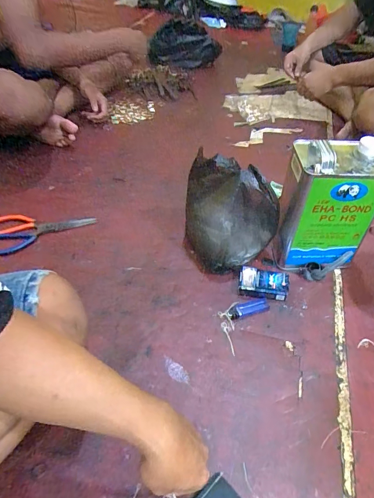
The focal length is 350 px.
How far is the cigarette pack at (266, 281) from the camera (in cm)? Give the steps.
Edge pixels: (238, 280), (289, 287)
True size ~ 10.1 cm
Size in the image = sqrt((289 - 238)**2 + (287 - 280)**2) = 51 px
Distance = focal length * true size / size in the image = 350 * 10.1 / 51 = 69.3 cm
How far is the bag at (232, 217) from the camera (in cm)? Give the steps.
Edge pixels: (221, 154), (221, 273)
True size ~ 23.3 cm
Size in the image = 273 - 154 = 119 px
Distance = focal length * true size / size in the image = 350 * 23.3 / 119 = 68.5 cm
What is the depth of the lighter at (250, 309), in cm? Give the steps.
Edge pixels: (226, 313), (268, 302)
True size ~ 7.9 cm
Size in the image = sqrt((268 - 226)**2 + (313 - 302)**2) = 43 px
Distance = focal length * true size / size in the image = 350 * 7.9 / 43 = 64.3 cm
